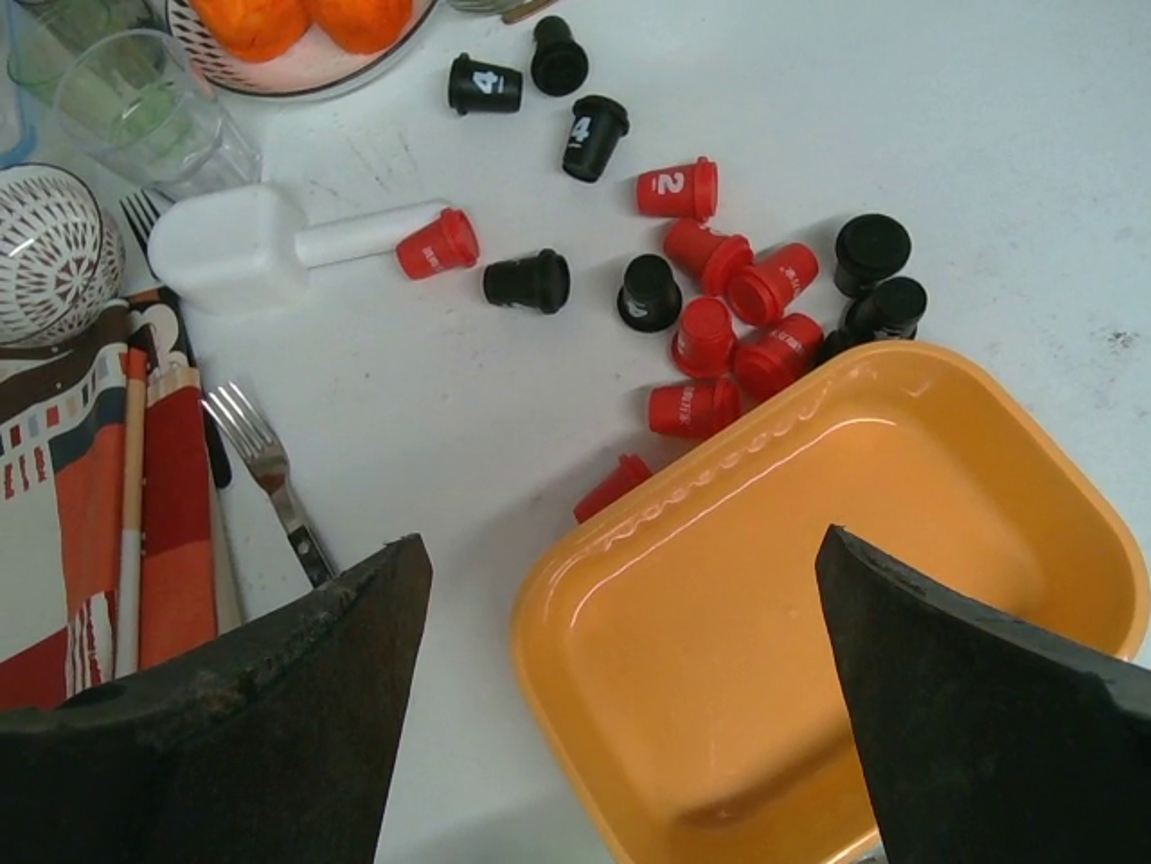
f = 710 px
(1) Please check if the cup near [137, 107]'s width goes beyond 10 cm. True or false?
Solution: False
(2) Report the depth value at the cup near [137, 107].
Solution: Approximately 44.2 cm
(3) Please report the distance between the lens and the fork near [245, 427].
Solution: Approximately 42.1 cm
